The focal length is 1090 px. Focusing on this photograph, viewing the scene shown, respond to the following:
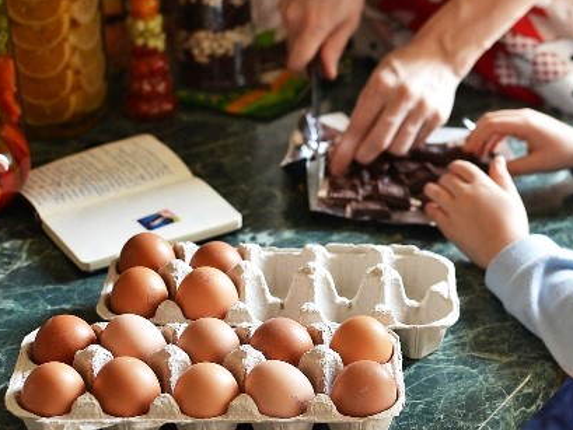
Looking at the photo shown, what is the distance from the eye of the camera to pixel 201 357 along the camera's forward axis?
1060 mm

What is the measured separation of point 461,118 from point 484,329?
590 mm

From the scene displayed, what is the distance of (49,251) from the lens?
139 cm

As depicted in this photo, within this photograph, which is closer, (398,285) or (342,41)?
(398,285)

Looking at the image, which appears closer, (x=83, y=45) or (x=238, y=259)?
(x=238, y=259)

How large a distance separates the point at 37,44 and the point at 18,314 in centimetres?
49

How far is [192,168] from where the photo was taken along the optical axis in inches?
62.8

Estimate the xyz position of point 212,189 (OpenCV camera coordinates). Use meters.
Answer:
(-0.10, -0.03, 1.50)

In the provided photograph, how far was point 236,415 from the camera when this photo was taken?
1.00m

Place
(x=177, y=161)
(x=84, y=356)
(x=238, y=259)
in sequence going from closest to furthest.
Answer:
1. (x=84, y=356)
2. (x=238, y=259)
3. (x=177, y=161)

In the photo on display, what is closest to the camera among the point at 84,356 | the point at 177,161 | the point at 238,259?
the point at 84,356

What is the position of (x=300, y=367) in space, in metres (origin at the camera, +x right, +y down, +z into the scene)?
(0.01, 0.15, 1.05)

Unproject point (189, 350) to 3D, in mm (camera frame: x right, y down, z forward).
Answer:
(-95, 134, 1066)

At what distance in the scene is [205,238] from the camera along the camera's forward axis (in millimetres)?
1407

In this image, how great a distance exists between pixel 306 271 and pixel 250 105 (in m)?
0.62

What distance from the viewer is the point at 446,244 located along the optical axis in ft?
4.58

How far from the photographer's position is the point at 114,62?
1870 mm

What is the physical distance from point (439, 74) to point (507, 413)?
59 cm

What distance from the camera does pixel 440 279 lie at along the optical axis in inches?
48.3

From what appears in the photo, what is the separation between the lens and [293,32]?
1.70 m

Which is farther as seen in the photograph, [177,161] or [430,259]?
[177,161]

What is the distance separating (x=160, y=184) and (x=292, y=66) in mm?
298

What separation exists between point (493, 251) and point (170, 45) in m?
0.77
